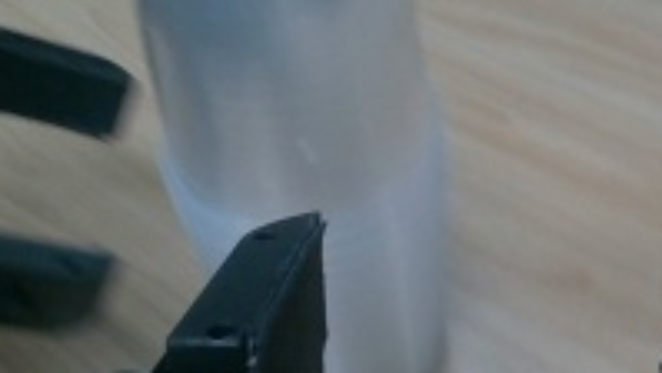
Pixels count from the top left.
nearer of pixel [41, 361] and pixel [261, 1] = pixel [261, 1]
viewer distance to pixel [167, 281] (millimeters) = 284
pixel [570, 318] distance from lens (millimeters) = 249
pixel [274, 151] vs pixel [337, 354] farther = pixel [337, 354]
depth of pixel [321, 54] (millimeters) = 140
